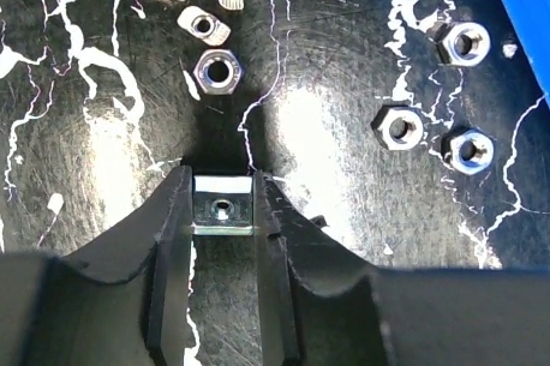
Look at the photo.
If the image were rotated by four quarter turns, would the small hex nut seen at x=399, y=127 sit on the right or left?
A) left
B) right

B) right

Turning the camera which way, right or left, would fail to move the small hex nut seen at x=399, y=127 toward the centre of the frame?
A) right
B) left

B) left

